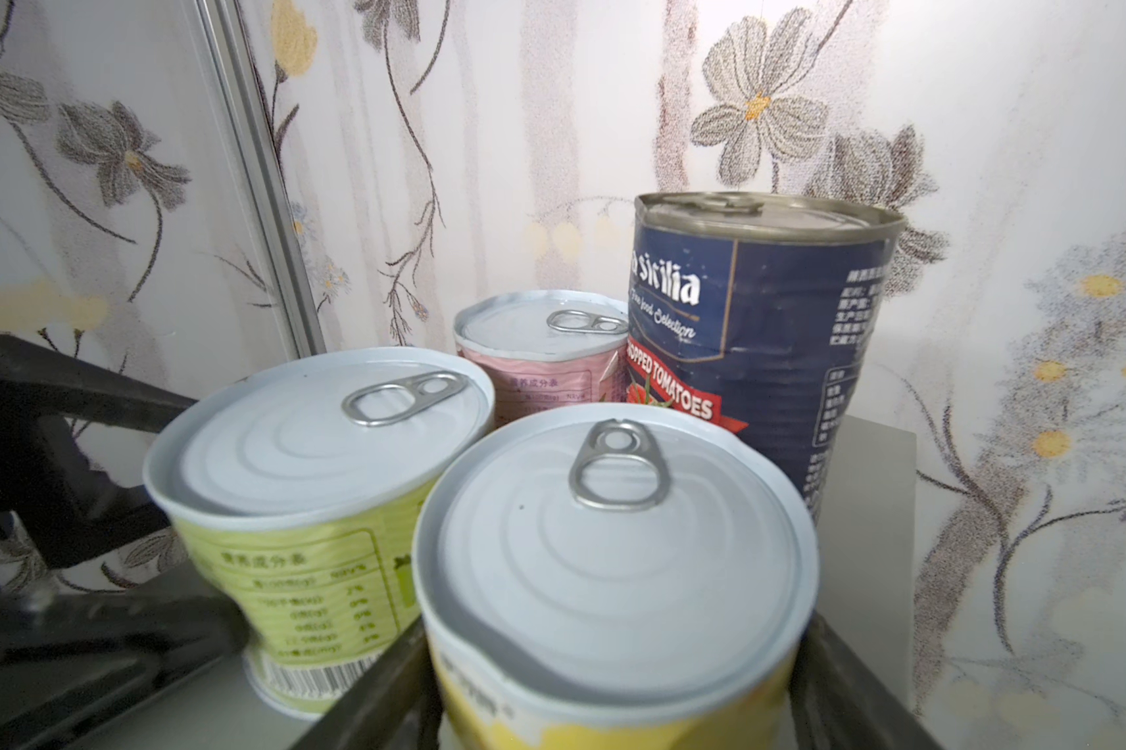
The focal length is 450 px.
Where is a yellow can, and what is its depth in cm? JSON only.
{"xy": [618, 543], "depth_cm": 8.2}
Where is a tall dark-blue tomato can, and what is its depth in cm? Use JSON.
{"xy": [758, 275], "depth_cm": 10.4}
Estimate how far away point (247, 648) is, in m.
0.106
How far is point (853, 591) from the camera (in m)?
0.148
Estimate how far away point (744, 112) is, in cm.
31.9
